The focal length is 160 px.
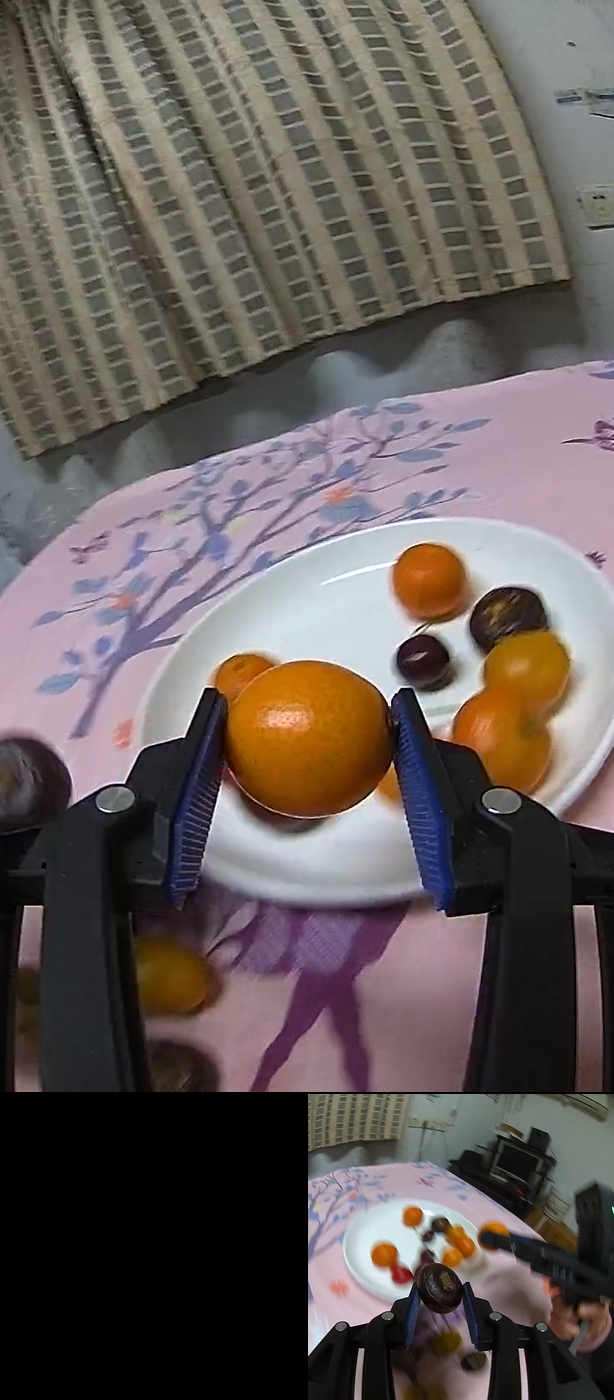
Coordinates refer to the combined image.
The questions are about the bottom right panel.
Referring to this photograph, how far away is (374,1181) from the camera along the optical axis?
43.3 centimetres

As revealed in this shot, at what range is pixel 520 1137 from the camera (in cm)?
114.9

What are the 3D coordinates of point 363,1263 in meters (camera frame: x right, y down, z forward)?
(-0.150, 0.026, 0.209)

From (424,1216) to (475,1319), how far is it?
29.8 centimetres

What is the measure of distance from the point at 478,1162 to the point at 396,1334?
133.9 cm

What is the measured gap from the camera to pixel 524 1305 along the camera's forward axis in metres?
0.254

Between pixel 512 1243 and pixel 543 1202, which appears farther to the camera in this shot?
pixel 543 1202

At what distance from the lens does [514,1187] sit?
1088 millimetres

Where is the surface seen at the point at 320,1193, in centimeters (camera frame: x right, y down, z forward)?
(-40.9, -16.6, 30.3)

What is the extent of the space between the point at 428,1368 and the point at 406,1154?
123.8 centimetres

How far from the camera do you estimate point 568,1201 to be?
1061mm

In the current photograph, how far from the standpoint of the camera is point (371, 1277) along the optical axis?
0.644 ft

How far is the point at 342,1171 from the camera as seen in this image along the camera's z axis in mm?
403

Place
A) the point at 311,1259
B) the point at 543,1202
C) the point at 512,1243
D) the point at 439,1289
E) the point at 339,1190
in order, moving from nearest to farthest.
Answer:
the point at 439,1289, the point at 512,1243, the point at 311,1259, the point at 339,1190, the point at 543,1202

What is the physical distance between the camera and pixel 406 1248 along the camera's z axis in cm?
26.9

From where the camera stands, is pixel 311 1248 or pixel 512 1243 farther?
pixel 311 1248

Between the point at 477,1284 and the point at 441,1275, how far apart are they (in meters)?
0.168

